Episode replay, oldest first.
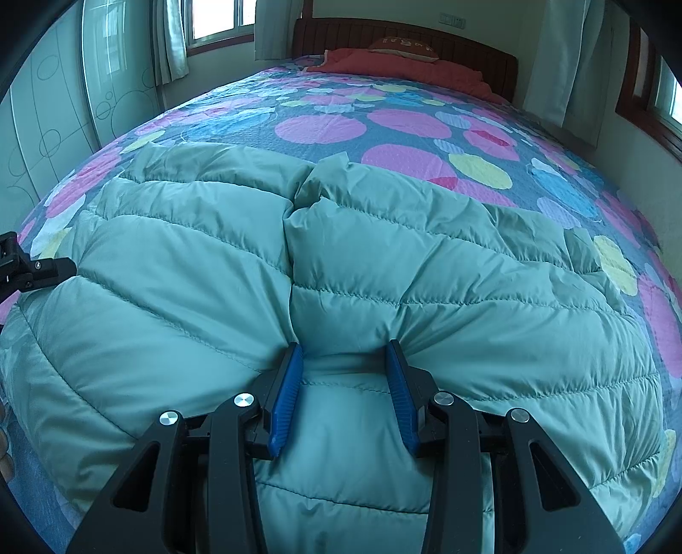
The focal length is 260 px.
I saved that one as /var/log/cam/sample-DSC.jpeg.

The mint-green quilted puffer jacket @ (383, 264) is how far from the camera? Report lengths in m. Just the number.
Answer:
0.125
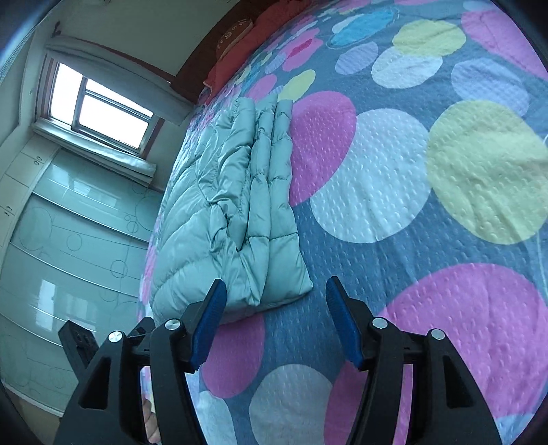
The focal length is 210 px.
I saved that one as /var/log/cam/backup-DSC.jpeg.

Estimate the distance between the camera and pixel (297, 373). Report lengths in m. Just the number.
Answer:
0.126
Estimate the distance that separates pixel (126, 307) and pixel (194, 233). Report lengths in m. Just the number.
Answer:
2.138
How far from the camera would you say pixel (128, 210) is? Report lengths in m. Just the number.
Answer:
1.994
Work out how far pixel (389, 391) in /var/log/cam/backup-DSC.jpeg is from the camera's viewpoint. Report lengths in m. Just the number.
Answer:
0.041
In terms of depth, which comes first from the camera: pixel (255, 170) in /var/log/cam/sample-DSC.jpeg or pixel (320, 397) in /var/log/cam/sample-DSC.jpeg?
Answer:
pixel (320, 397) in /var/log/cam/sample-DSC.jpeg
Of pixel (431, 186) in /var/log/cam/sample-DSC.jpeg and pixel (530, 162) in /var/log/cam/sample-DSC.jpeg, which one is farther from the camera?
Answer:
pixel (530, 162) in /var/log/cam/sample-DSC.jpeg
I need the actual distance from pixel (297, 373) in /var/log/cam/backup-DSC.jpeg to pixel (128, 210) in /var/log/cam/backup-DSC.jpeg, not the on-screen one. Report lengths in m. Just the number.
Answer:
2.574
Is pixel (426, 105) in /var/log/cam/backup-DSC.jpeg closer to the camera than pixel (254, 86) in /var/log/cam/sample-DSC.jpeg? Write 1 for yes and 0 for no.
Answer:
1
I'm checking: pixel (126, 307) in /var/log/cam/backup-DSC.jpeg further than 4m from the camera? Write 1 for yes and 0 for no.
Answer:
0
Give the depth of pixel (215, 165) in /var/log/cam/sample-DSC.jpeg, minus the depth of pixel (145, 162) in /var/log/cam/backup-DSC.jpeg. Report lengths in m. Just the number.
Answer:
-1.861
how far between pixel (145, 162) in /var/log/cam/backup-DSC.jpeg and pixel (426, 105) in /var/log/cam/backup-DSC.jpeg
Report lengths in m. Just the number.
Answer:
2.620
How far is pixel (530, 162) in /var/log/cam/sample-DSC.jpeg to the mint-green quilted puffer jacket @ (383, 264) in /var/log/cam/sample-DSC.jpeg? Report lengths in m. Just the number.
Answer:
0.466
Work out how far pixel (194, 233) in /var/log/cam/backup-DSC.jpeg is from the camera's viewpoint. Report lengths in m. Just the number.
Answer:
0.149
